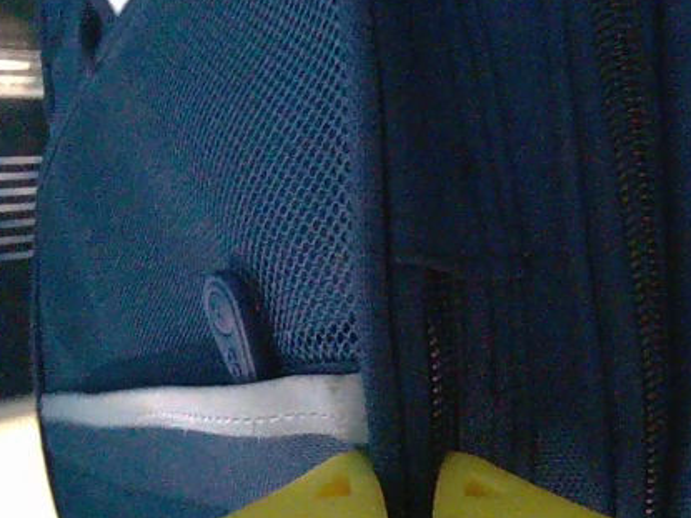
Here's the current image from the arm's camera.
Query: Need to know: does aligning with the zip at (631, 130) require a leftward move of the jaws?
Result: no
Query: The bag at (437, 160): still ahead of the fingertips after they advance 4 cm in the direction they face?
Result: no
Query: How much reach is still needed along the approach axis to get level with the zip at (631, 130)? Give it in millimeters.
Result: 24 mm
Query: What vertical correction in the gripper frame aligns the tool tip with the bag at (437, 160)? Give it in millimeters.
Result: up by 43 mm
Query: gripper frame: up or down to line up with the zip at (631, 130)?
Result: up
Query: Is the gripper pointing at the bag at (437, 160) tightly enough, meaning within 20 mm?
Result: no
